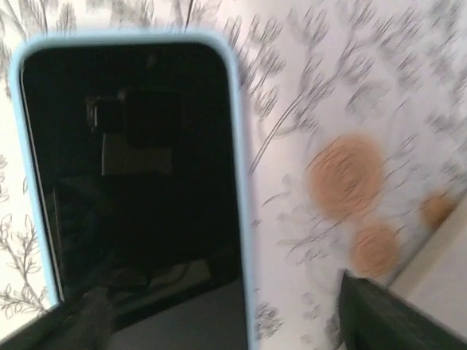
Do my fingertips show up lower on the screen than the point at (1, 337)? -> no
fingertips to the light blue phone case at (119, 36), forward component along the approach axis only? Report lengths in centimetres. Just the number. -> 6.1
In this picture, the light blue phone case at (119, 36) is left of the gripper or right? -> left
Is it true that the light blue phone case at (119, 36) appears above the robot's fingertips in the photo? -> yes
